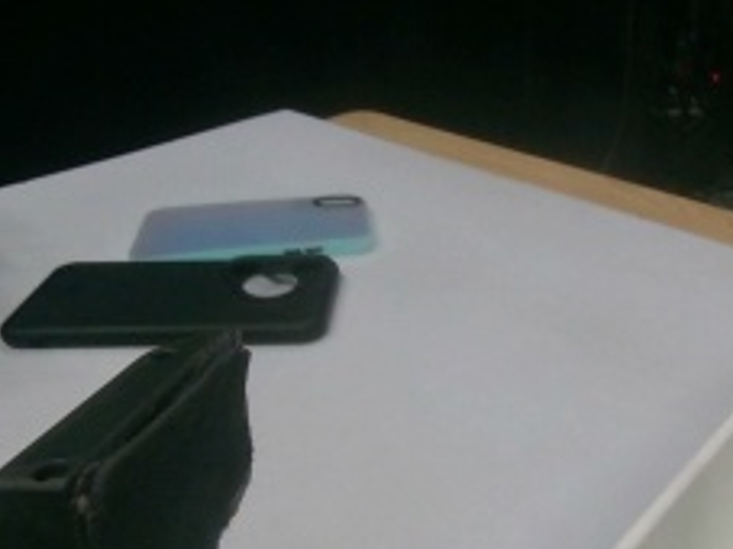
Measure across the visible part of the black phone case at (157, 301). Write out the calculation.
Physical span ≈ 16.6 cm
Opposite edges: (20, 304), (333, 299)
Span in pixels = √((333 − 20)² + (304 − 299)²) = 313 px
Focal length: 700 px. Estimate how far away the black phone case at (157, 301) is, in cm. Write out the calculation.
Distance = focal length × physical span ÷ span in pixels = 700 × 16.6 ÷ 313 = 37.1 cm
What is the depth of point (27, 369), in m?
0.335
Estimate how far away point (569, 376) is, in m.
0.330
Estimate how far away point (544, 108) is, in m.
1.623
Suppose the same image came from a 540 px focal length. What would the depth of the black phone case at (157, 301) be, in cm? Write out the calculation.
Distance = focal length × physical span ÷ span in pixels = 540 × 16.6 ÷ 313 = 28.6 cm
